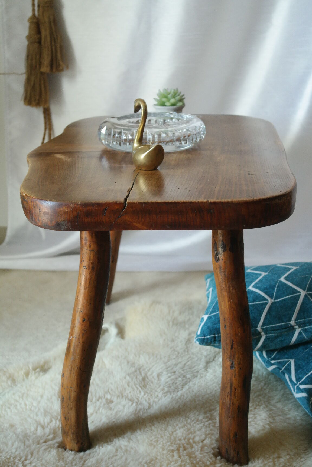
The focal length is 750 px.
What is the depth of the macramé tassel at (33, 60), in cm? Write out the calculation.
Opposite edges: (35, 14), (34, 106)
True size ~ 21.6 cm
Size in the image = sqrt((35 - 34)**2 + (106 - 14)**2) = 92 px
Depth = focal length * true size / size in the image = 750 * 21.6 / 92 = 176.1 cm
